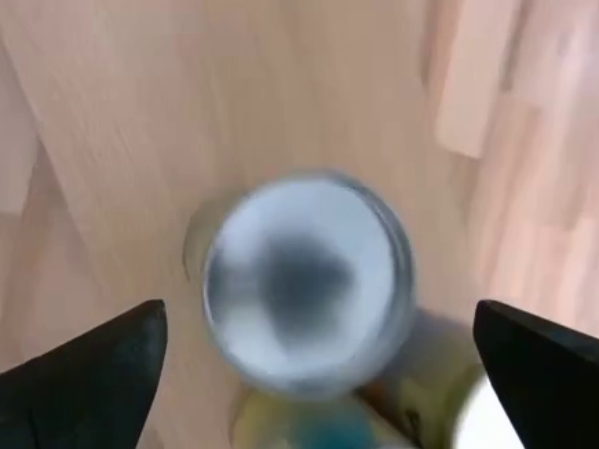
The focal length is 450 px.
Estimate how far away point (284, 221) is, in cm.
12.5
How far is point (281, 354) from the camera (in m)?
0.127
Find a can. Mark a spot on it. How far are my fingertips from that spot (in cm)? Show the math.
Where the fingertips would meet: at (330, 316), depth ~ 10.9 cm
Can: at (306, 273), depth ~ 12.8 cm
Ahead = object depth - fingertip depth = 12.8 - 10.9 = 1.9 cm
Right of the fingertips ~ -0.5 cm
Down from the fingertips ~ -0.9 cm
Distance = sqrt(ahead**2 + right**2 + down**2) = sqrt(1.9**2 + (-0.5)**2 + (-0.9)**2) = 2.2 cm
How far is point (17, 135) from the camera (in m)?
0.236
